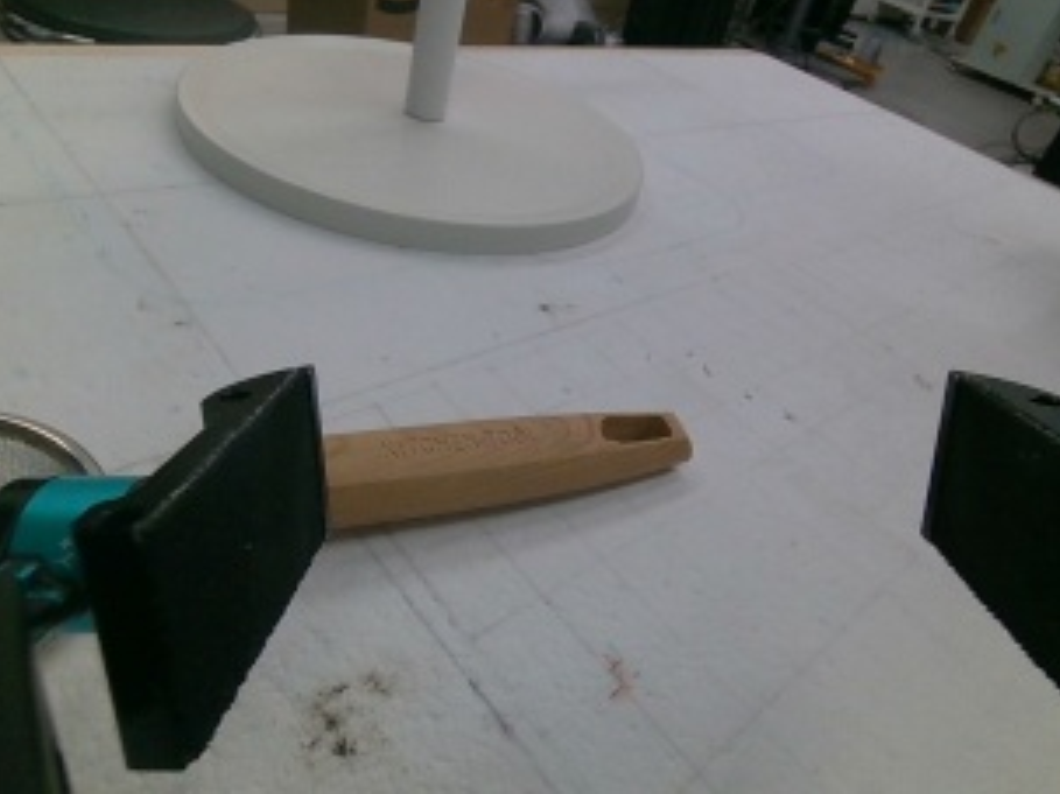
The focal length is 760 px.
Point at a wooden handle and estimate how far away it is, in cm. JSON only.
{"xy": [446, 470], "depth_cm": 17.4}
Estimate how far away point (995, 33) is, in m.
4.612
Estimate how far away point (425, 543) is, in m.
0.175
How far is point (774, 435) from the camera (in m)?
0.240
